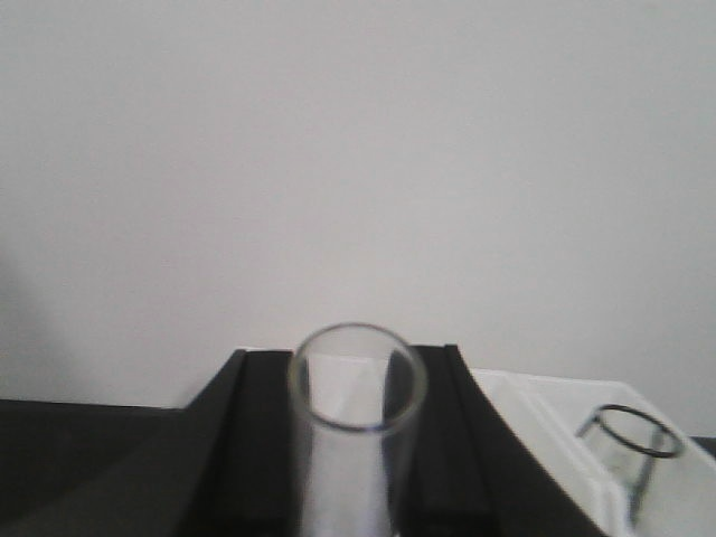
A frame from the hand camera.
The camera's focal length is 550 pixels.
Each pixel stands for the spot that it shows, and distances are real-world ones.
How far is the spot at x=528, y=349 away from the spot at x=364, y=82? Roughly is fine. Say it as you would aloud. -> Forty centimetres.
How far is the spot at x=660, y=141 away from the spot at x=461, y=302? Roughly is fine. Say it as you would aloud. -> Thirty centimetres.
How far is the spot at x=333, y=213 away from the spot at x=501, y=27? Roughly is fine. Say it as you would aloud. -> Twenty-six centimetres.
